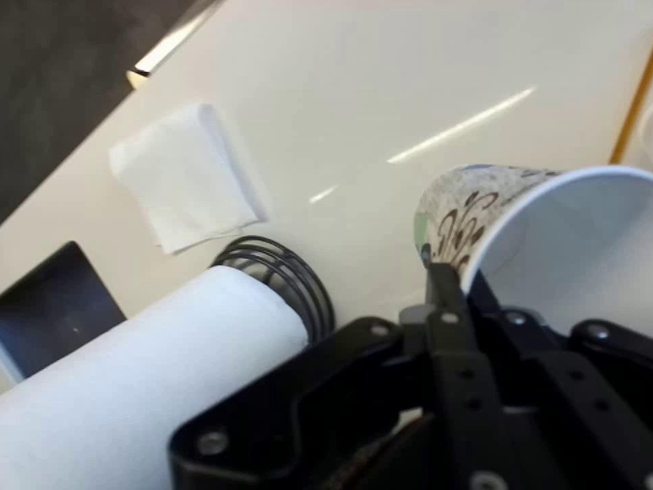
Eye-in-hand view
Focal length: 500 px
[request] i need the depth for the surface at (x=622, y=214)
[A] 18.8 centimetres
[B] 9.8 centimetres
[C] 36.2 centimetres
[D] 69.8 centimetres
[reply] A
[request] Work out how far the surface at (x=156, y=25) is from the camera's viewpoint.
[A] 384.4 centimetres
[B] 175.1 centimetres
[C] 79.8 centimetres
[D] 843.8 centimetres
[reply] B
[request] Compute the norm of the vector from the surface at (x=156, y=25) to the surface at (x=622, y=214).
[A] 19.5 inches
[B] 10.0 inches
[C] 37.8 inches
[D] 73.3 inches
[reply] D
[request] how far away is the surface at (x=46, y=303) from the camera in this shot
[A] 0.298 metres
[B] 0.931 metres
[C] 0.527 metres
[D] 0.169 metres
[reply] B
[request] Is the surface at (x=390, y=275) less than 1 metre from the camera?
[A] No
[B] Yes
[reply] B
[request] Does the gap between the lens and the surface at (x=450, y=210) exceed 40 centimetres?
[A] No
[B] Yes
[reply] A
